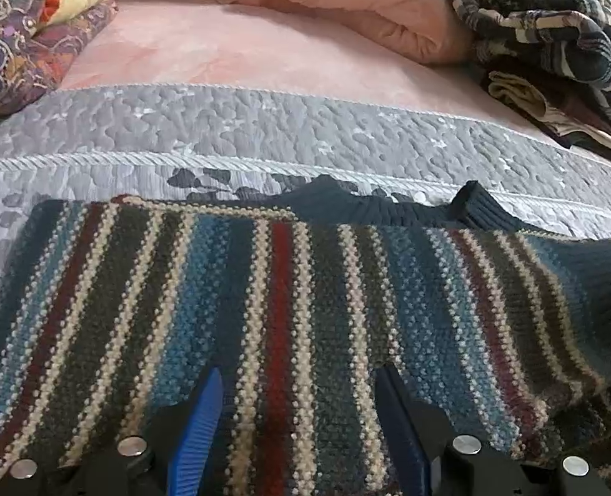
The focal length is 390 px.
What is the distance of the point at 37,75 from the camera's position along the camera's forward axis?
0.998ft

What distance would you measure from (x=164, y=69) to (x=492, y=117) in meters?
0.455

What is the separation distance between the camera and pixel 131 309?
167 mm

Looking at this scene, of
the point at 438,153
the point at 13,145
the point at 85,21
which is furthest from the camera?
the point at 85,21

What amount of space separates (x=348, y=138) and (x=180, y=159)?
16.0 centimetres

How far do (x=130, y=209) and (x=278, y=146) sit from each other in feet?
0.492

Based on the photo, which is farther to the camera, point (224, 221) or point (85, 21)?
point (85, 21)

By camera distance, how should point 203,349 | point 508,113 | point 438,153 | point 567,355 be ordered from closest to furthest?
point 203,349, point 567,355, point 438,153, point 508,113

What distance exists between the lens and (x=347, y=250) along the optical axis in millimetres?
210

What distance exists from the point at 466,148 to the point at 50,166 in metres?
0.413

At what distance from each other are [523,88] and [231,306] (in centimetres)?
62.9

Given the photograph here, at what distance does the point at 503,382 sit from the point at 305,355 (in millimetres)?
104

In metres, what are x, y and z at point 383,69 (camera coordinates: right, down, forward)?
(0.120, -0.276, 0.538)

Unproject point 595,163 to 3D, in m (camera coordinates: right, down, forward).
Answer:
(0.500, -0.156, 0.513)

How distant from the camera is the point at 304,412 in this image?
146 millimetres

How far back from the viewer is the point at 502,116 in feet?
1.704

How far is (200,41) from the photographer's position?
0.500m

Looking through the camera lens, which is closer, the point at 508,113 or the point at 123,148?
the point at 123,148

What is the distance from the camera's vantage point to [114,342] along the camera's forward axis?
154mm

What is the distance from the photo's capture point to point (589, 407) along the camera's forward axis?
16.8 cm

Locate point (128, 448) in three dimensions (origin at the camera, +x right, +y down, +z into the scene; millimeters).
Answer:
(-39, 44, 70)

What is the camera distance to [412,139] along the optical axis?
0.381 meters

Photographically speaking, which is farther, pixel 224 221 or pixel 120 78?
pixel 120 78
